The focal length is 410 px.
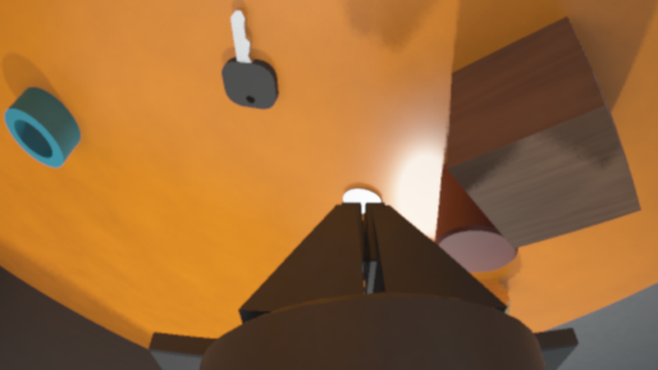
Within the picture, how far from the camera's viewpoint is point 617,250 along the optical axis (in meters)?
0.179

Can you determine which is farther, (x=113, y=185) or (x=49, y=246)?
(x=49, y=246)

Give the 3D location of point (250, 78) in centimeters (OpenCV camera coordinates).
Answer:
(-3.0, -4.0, 15.0)

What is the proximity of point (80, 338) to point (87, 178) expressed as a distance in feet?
2.330

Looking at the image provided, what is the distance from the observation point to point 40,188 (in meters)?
0.300

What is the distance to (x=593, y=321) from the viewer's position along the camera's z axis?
1.694 meters

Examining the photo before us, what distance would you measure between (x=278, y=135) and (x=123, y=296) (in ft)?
1.417

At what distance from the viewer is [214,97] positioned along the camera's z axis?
0.167 m

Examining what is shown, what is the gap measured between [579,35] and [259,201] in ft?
0.562

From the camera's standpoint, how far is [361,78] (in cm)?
14.2

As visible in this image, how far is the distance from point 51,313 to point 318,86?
3.007 ft

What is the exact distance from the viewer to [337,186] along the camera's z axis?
19.3 cm

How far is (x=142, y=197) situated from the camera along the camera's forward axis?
0.832 feet

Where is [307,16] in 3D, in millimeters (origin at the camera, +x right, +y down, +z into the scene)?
(-7, -55, 128)

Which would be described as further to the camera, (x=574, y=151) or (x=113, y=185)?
(x=113, y=185)

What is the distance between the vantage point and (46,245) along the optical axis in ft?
1.411
